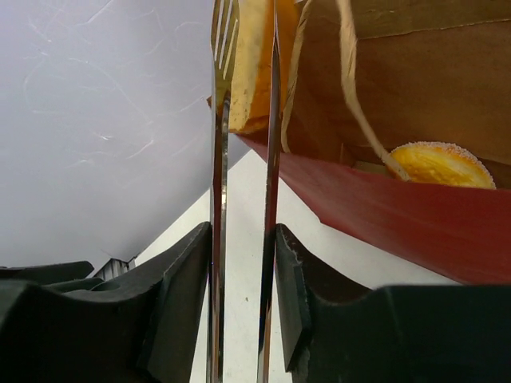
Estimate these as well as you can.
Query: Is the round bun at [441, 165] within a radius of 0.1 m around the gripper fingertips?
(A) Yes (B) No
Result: B
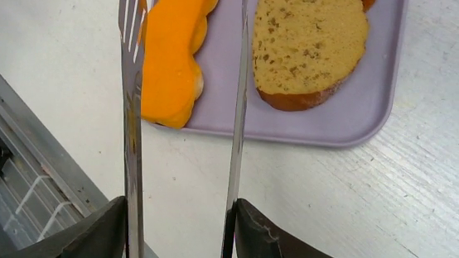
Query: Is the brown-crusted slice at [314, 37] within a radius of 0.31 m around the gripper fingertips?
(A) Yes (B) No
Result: A
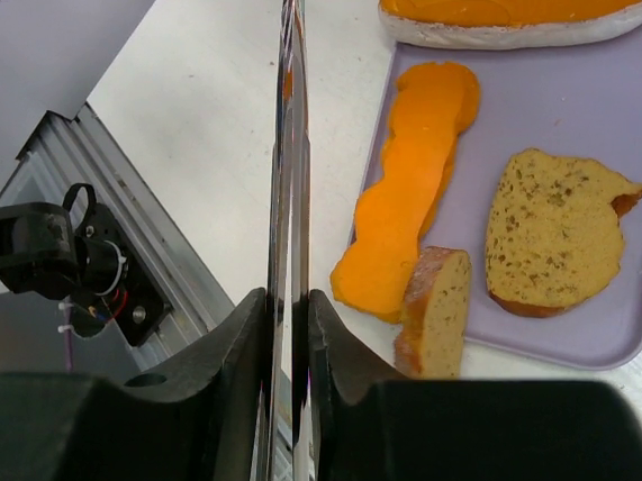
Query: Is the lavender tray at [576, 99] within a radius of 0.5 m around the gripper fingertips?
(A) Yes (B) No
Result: A
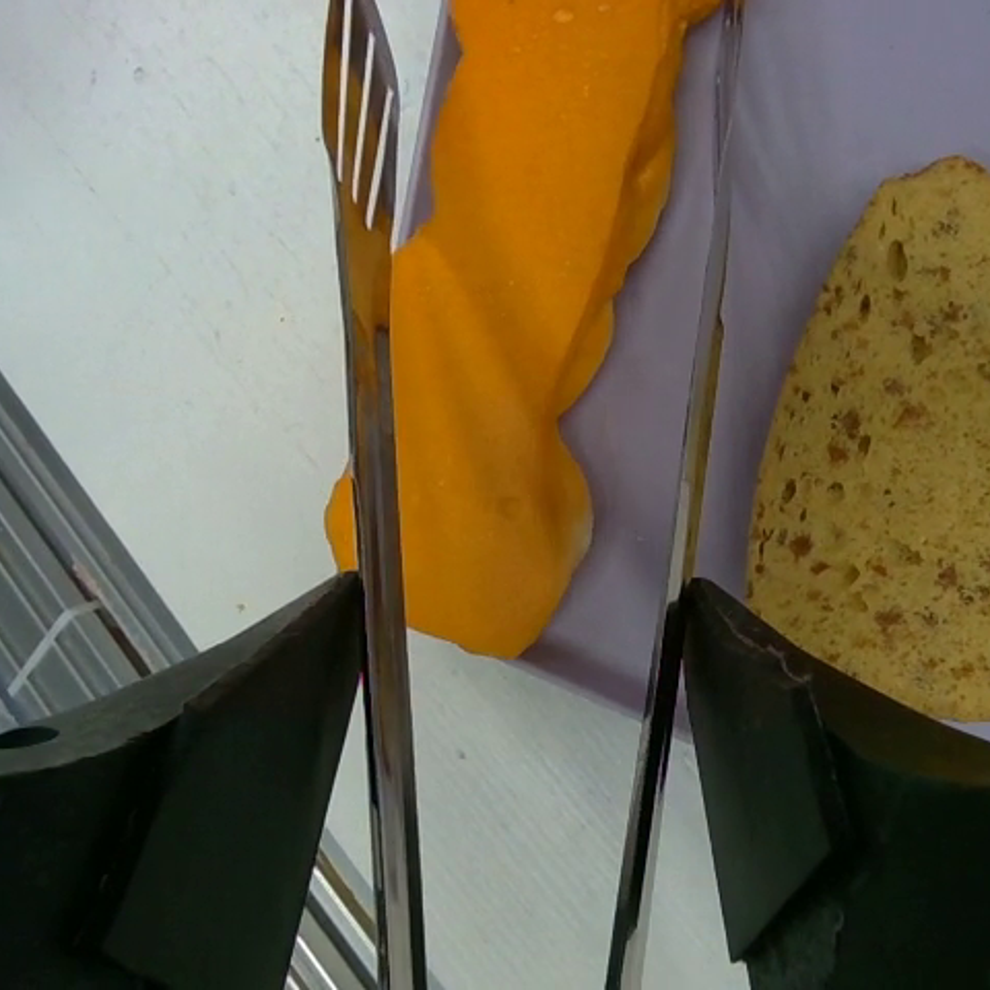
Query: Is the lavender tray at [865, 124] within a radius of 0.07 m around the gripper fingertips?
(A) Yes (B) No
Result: B
